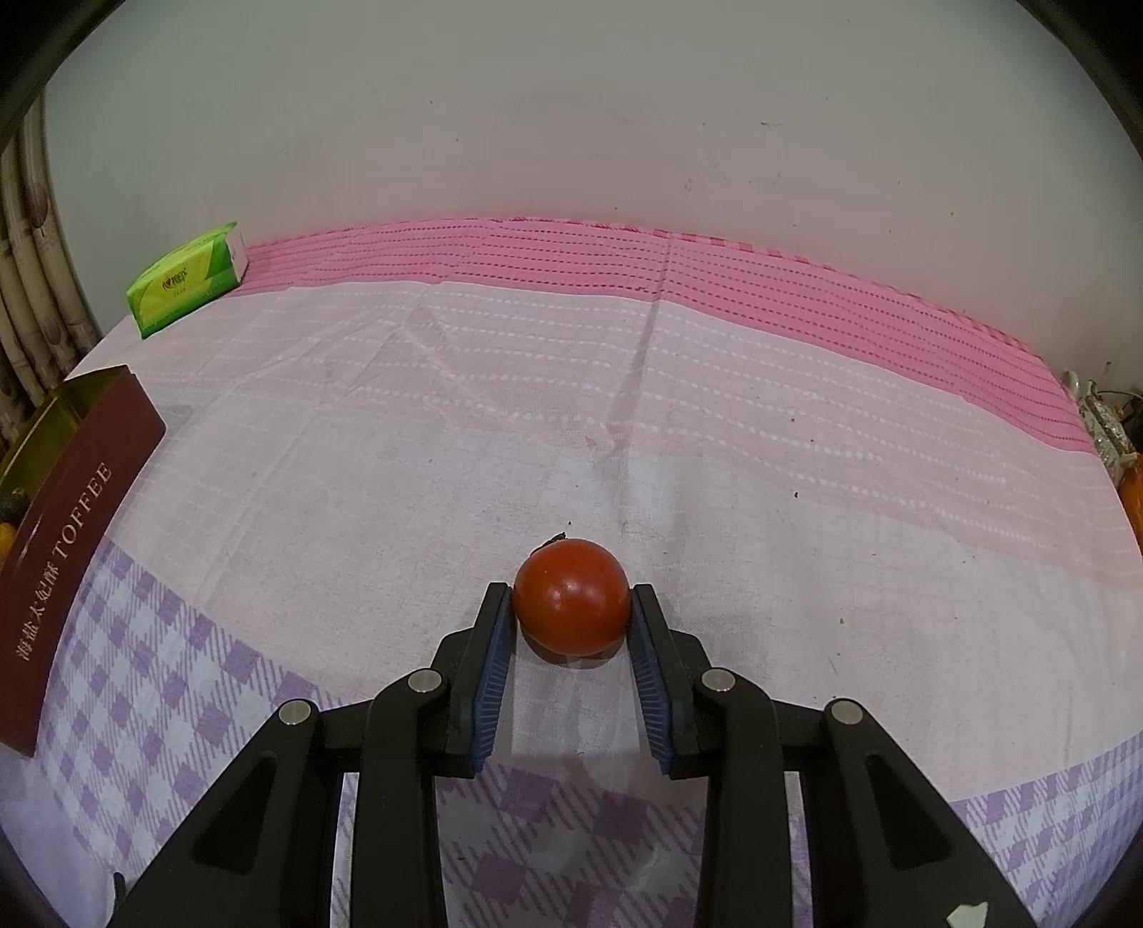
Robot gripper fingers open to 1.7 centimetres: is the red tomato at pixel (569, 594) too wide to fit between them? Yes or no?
yes
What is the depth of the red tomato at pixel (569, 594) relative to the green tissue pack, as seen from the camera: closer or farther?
closer
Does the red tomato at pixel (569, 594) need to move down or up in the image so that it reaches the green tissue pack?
up
